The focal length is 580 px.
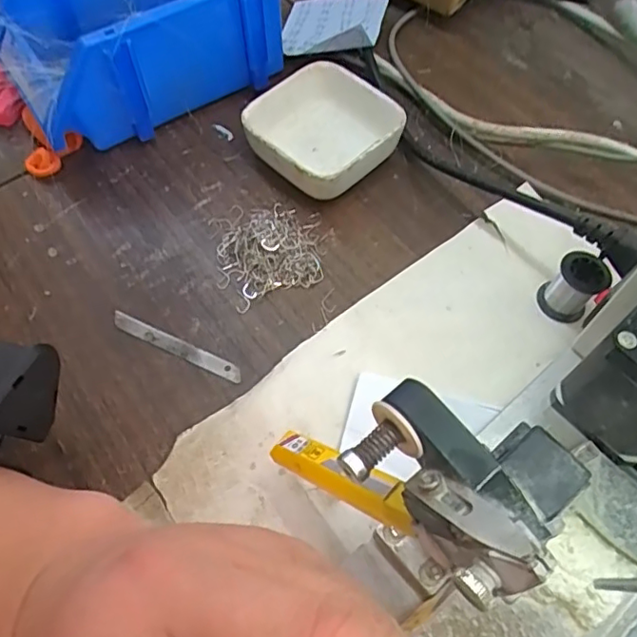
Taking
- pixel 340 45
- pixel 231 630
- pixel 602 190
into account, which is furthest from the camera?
pixel 340 45

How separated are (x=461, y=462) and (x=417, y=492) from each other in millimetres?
15

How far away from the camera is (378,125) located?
354 mm

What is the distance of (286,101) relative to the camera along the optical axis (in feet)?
1.285

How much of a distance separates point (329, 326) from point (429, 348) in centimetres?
5.5

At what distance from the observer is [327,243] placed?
358 mm

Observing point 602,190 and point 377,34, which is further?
point 377,34

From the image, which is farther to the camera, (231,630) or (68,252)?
(68,252)

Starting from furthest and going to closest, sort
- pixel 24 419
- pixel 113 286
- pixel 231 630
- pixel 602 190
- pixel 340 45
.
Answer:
pixel 340 45
pixel 602 190
pixel 113 286
pixel 24 419
pixel 231 630

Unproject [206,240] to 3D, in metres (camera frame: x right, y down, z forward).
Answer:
(-0.069, -0.048, 0.357)

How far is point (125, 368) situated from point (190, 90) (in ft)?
0.643

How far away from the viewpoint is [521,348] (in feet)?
1.046

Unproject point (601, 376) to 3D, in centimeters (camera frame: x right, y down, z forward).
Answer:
(10.4, 2.1, 21.3)

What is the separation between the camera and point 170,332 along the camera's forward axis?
323mm

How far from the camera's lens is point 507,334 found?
323 mm

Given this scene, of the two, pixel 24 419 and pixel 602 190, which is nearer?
pixel 24 419

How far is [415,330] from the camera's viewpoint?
1.045ft

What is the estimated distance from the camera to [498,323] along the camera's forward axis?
12.87 inches

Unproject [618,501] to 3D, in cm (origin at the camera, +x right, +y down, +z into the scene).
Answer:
(12.1, 7.4, 23.4)

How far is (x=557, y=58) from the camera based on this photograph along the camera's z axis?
44.6cm

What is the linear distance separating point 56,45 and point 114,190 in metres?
0.123

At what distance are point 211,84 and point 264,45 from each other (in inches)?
1.77

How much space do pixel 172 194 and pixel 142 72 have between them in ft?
0.242
